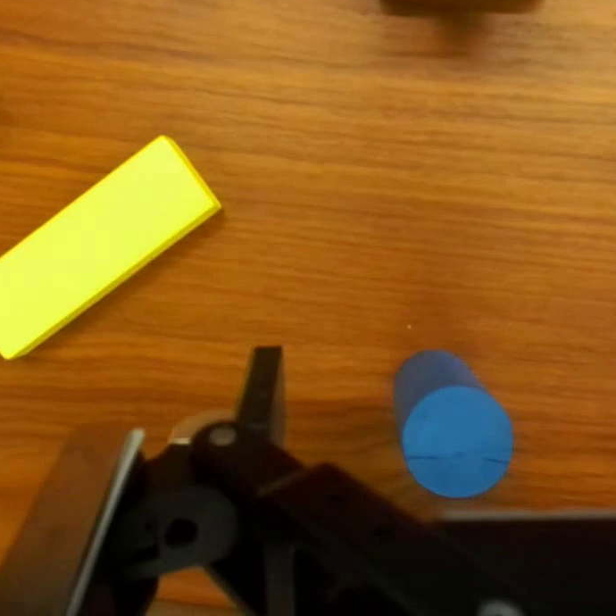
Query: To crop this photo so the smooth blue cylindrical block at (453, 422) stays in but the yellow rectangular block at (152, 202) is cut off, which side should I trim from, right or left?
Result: Left
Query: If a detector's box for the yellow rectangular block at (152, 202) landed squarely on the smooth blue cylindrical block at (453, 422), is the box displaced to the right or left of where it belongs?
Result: Right
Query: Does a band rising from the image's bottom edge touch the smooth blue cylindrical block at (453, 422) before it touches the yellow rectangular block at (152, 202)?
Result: Yes
